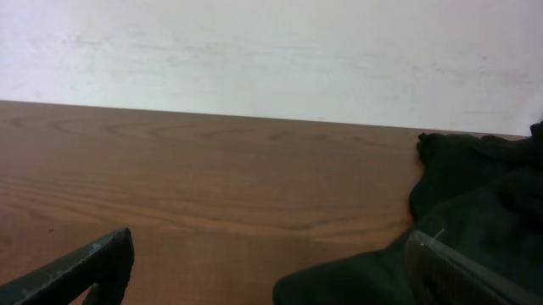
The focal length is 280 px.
Q: Let me know the depth of point (x=144, y=211). Measure in centimetres. No need to be exact. Leave out the unit.
A: 35
Q: is point (x=132, y=86) further away than 100 centimetres from cam
A: No.
Q: How far from the camera would you say point (x=325, y=76) is in centimetres? No need to be exact. Leave out the unit.
A: 57
